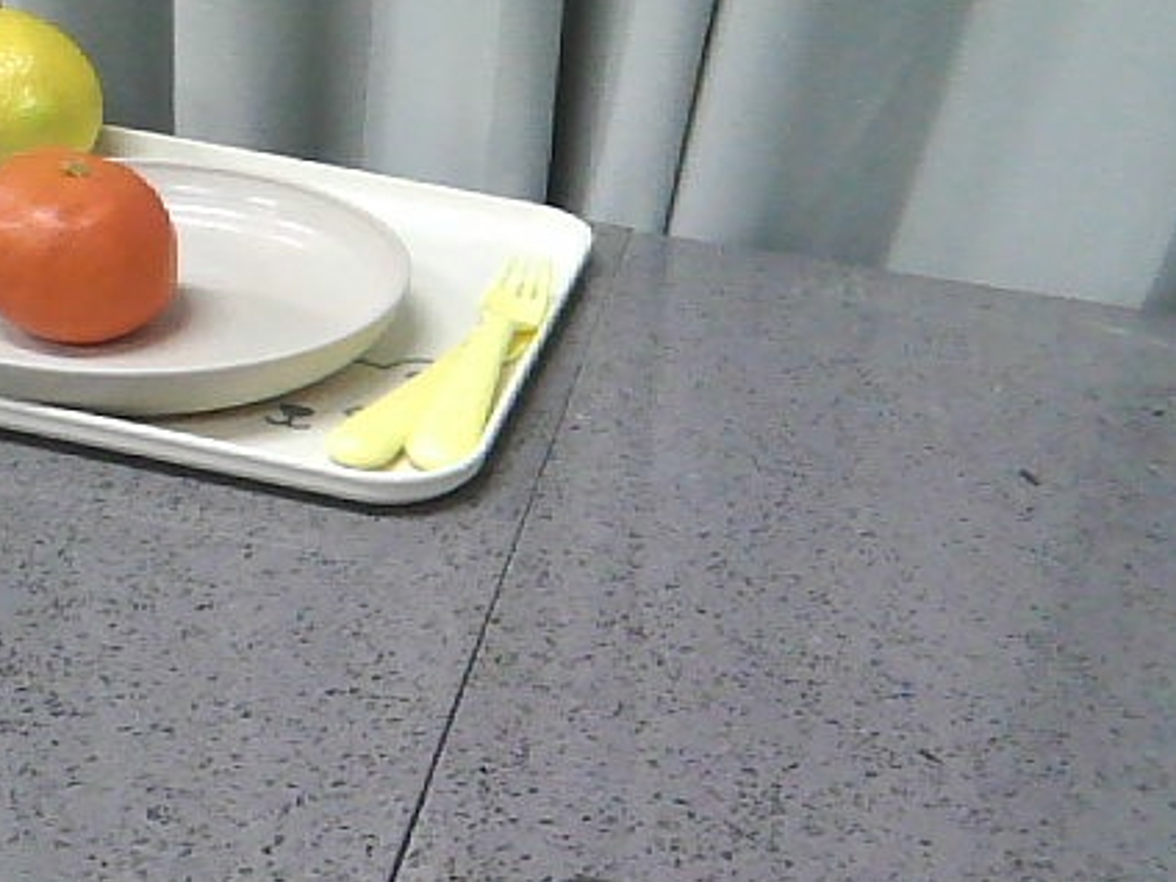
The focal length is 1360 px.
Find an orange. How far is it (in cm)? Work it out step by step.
Location: (67, 237)
Endpoints: (67, 148), (67, 342)
Size in the image = 342 - 148 = 194 px
Actual size ≈ 6.7 cm
Depth = focal length · actual size / size in the image = 1360 · 6.7 / 194 = 47.0 cm
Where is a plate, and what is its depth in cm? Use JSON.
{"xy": [289, 278], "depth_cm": 55.6}
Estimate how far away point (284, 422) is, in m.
0.462
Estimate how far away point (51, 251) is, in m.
0.448
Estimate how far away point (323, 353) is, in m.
0.452
